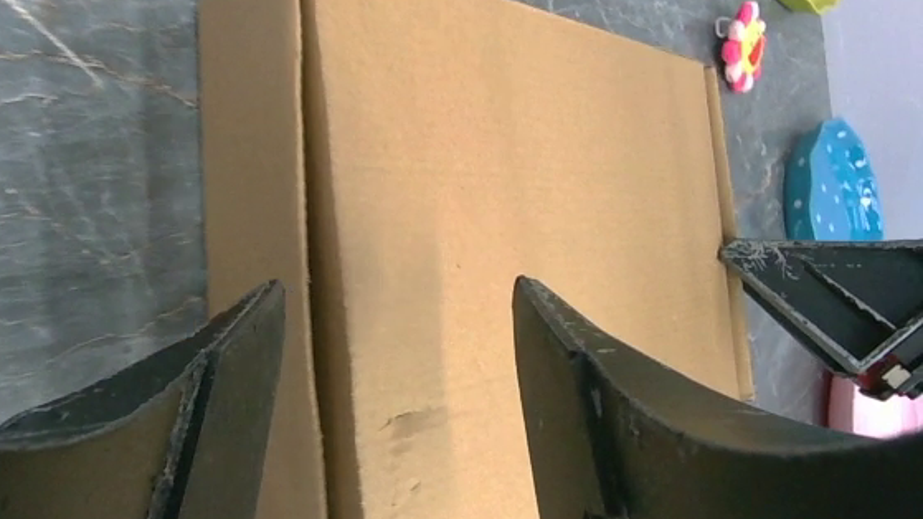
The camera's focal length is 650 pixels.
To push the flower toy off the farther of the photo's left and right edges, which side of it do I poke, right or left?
right
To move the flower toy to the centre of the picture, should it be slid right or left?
left
